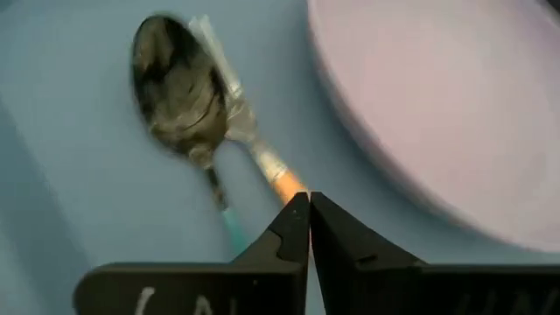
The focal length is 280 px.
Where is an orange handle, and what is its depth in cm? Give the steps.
Pixel: (289, 186)
Edges: (277, 194), (299, 180)
Apparent size = √((299 − 277)² + (194 − 180)²) = 26 px
Real size ≈ 1.2 cm
Distance from the camera = focal length × real size ÷ apparent size = 280 × 1.2 ÷ 26 = 12.9 cm
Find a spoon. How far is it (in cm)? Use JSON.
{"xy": [178, 87], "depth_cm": 12.9}
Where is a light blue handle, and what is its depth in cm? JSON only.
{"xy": [230, 217], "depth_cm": 12.7}
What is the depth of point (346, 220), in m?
0.080
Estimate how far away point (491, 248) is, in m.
0.164
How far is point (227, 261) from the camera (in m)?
0.122
